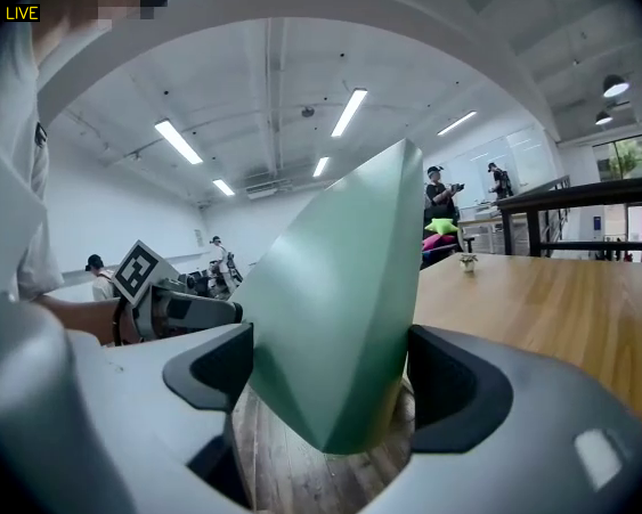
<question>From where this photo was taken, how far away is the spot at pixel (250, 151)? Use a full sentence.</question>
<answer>Along the camera's viewing axis, the spot at pixel (250, 151) is 337 centimeters out.</answer>
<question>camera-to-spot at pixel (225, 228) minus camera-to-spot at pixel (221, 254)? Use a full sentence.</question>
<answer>The depth offset of the spot at pixel (225, 228) relative to the spot at pixel (221, 254) is 96 centimeters.</answer>
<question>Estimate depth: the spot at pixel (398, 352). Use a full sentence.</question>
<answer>The camera sees the spot at pixel (398, 352) at a depth of 9 centimeters.</answer>
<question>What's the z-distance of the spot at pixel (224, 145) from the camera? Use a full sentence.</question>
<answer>The spot at pixel (224, 145) lies at roughly 285 centimeters from the camera.</answer>
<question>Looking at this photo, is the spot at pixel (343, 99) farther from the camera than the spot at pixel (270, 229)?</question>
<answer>no</answer>
